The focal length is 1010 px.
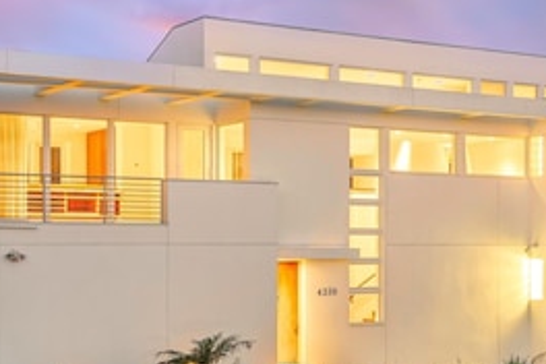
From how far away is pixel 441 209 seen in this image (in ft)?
70.5

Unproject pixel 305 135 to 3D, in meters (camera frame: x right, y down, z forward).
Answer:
(0.63, -0.91, 19.95)

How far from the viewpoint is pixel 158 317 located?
1729 centimetres

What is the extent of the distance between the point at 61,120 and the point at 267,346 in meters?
5.66

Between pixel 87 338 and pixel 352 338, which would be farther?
pixel 352 338

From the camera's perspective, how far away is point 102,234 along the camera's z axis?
16.9m

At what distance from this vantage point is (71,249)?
16.6 m

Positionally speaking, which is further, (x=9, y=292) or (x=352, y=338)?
(x=352, y=338)

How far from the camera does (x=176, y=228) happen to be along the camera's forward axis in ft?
57.5

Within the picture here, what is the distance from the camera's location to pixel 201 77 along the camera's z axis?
18.3 meters

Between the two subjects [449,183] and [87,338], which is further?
[449,183]

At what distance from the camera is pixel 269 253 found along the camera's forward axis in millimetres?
18455

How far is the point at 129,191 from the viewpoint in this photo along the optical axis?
61.6 feet

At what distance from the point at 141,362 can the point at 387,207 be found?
6.45 metres

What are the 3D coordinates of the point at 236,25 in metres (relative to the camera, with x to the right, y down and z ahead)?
(-0.76, -3.27, 21.39)

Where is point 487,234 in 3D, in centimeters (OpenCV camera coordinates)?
(467, 116, 2197)

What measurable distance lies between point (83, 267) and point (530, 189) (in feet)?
35.4

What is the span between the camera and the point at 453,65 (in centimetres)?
2416

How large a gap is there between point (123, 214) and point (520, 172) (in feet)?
31.1

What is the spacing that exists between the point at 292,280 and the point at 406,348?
2833mm

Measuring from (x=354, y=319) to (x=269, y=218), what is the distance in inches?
136
